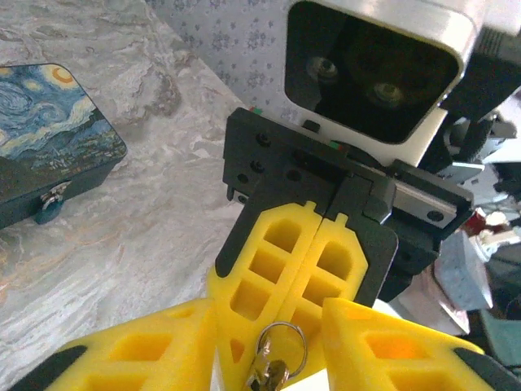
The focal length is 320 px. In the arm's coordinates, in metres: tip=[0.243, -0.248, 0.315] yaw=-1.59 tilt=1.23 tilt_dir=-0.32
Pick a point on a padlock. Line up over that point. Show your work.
Padlock: pixel (273, 374)
Where the gripper would land: (260, 319)
Offset right in the image ≈ 0.004 m
Offset up in the image ≈ -0.015 m
Image right, in the arm's axes = (cos(yaw), sin(yaw)) = (cos(-1.59), sin(-1.59)) = (-0.019, -1.000)
Image up, in the arm's axes = (-sin(yaw), cos(yaw)) = (1.000, -0.019)
Move = offset right × image right + offset up × image up = 0.004 × (-0.019, -1.000) + (-0.015) × (1.000, -0.019) = (-0.015, -0.004) m
Target = tip + move = (0.243, -0.248) + (-0.015, -0.004) = (0.228, -0.252) m
Length of the move = √((-0.015)² + (-0.004)²) = 0.016 m
Lined up to begin with (within 0.02 m)? 0.016 < 0.02, so yes
